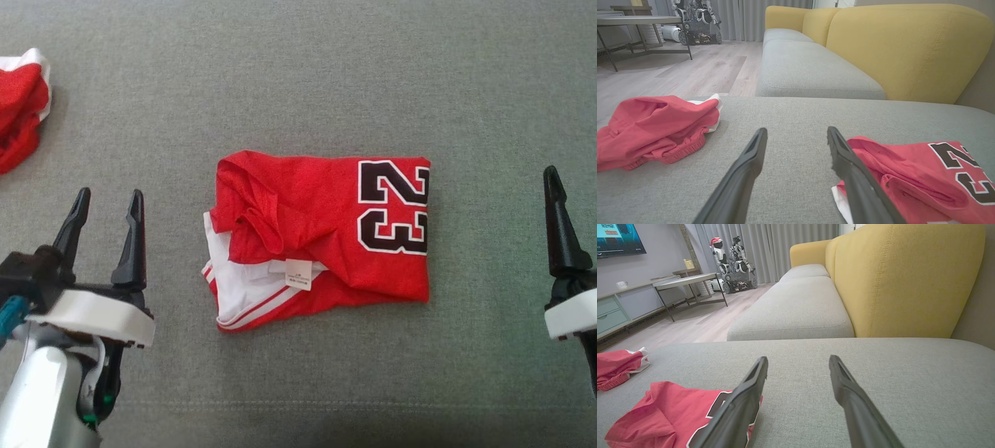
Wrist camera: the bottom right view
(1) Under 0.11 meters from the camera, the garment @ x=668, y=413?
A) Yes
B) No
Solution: B) No
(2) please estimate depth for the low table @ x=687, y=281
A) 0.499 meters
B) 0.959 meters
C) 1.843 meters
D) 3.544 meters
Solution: C) 1.843 meters
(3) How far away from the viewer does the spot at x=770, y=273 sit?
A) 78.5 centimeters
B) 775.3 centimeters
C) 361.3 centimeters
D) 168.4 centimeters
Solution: C) 361.3 centimeters
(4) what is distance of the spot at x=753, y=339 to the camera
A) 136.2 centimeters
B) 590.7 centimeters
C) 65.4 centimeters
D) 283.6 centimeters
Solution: C) 65.4 centimeters
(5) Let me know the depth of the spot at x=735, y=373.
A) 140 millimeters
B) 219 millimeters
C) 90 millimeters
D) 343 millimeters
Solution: D) 343 millimeters
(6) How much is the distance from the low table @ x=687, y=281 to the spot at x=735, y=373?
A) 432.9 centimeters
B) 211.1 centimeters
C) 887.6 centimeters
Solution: B) 211.1 centimeters
